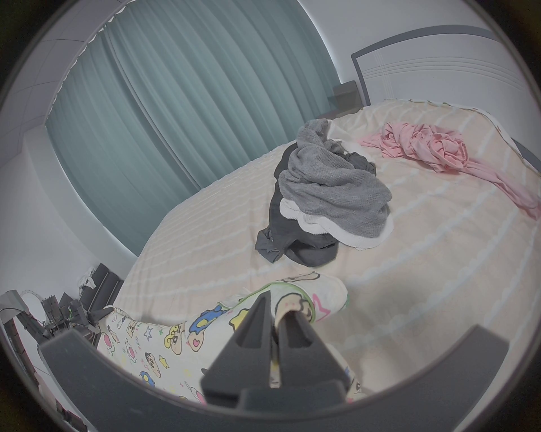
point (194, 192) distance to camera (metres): 1.382
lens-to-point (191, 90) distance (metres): 0.878
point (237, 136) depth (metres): 1.171
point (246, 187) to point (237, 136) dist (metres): 0.790
